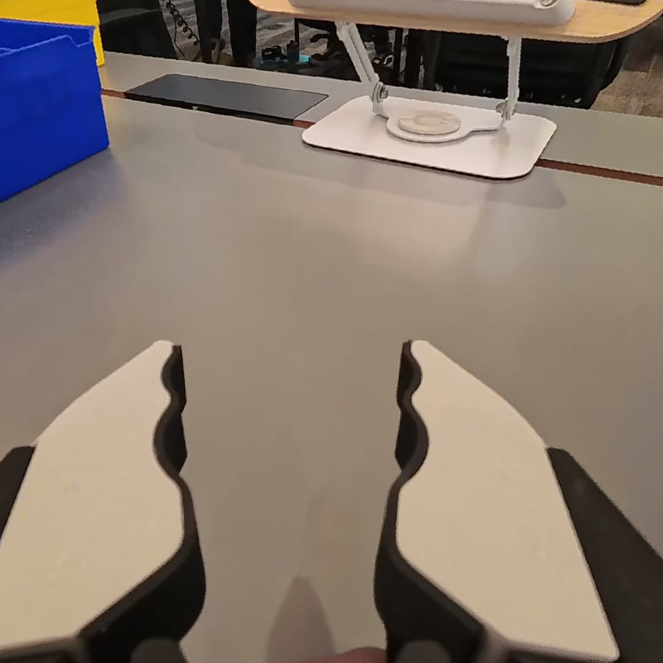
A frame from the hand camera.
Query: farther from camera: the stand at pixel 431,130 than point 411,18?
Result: Yes
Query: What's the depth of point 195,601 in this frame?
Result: Somewhere near 7.2 centimeters.
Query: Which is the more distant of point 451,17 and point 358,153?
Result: Point 358,153 sits farther back.
